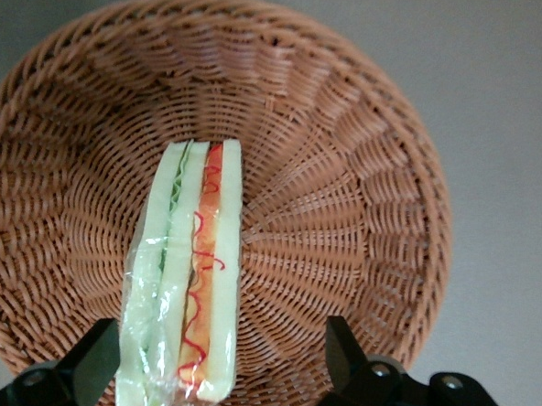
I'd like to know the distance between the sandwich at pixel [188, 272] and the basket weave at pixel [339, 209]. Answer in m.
0.120 metres
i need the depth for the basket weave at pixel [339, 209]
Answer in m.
0.254 metres
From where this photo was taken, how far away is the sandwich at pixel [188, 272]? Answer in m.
0.183 metres
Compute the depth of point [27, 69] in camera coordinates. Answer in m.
0.190 metres
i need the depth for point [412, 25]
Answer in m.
0.237 metres
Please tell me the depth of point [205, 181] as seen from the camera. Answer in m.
0.205 metres
